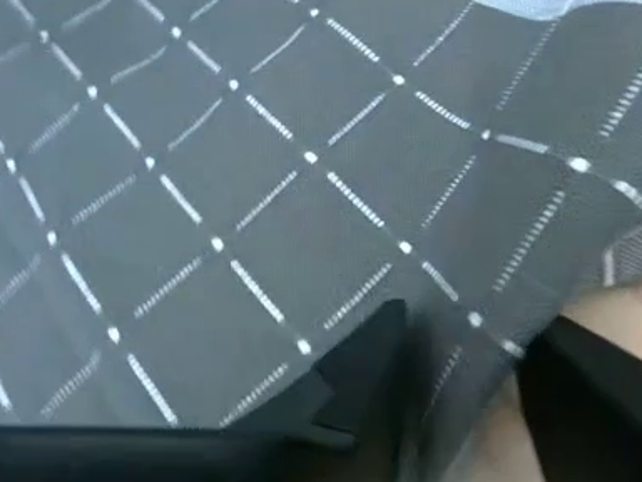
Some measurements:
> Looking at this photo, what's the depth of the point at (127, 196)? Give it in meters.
0.156 meters.
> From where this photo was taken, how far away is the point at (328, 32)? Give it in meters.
0.155 meters.
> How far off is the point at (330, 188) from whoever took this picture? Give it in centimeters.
13.4 centimeters.
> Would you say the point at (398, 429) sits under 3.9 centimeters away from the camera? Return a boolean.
False
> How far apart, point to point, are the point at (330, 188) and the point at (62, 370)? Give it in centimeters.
8.0 centimeters.
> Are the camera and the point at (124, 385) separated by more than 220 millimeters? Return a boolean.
False
